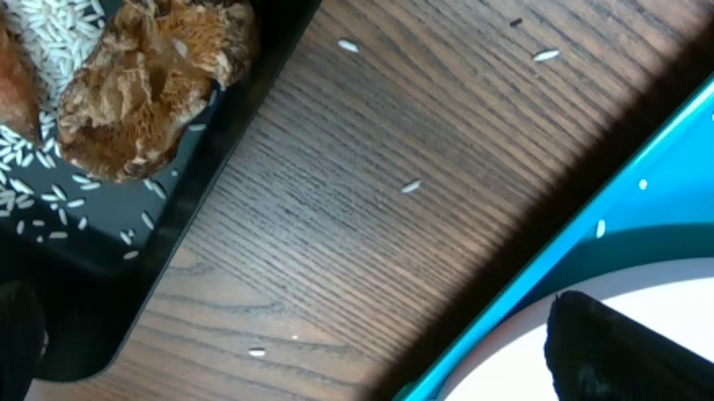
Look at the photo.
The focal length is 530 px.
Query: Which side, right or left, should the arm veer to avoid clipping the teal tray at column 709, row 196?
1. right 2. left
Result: 2. left
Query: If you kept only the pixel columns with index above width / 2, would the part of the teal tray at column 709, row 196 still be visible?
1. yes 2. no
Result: 1. yes
